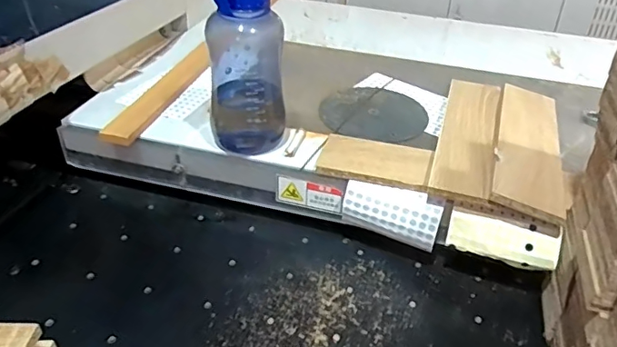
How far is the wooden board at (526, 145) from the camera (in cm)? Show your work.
Edge pixels: (540, 94), (529, 215)
Physical size ≈ 18.1 cm
Size in the image = sqrt((540 - 529)^2 + (215 - 94)^2) = 121 px
Focal length ≈ 500 px
Distance = focal length * physical size / size in the image = 500 * 18.1 / 121 = 74.8 cm
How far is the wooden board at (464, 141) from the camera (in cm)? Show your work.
Edge pixels: (475, 82), (457, 200)
Physical size ≈ 18.2 cm
Size in the image = sqrt((475 - 457)^2 + (200 - 82)^2) = 119 px
Distance = focal length * physical size / size in the image = 500 * 18.2 / 119 = 76.5 cm
